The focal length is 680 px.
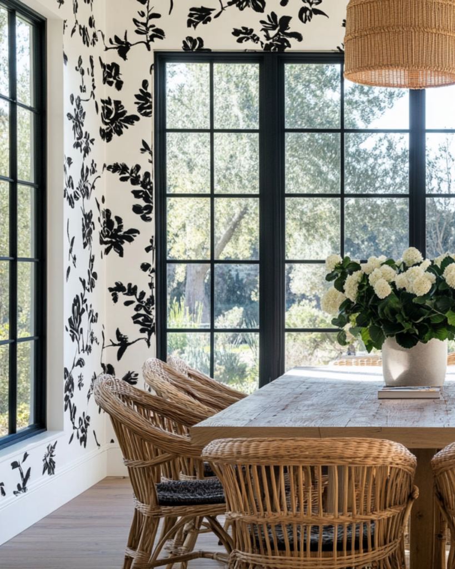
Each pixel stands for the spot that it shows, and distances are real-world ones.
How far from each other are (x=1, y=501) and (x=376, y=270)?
2.18m

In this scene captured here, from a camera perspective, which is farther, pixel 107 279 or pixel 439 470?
pixel 107 279

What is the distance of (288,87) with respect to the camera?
489cm

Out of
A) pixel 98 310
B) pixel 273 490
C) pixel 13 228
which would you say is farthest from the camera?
pixel 98 310

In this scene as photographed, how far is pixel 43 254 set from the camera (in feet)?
13.5

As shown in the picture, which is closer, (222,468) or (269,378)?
(222,468)

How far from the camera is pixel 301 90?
16.0 ft

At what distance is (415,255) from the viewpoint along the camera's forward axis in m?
2.72

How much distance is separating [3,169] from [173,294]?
1650 millimetres

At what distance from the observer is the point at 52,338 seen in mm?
4094

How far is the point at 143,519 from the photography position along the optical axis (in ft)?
8.39

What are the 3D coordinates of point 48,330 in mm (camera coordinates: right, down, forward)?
(-1085, 278, 4098)

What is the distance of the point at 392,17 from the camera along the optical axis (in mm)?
2871

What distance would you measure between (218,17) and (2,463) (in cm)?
332

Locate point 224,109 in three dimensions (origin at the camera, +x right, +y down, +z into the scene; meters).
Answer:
(-0.02, -1.27, 4.91)

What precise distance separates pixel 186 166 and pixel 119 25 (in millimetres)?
1104

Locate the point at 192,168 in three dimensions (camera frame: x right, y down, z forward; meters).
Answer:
(-0.25, -0.84, 4.92)

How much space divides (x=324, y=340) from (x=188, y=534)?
1961mm

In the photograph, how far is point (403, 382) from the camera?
2.70m

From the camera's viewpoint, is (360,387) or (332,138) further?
(332,138)

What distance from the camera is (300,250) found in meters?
4.90

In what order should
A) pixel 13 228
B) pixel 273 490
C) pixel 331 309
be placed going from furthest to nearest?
pixel 13 228
pixel 331 309
pixel 273 490

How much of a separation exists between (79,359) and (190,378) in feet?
4.02
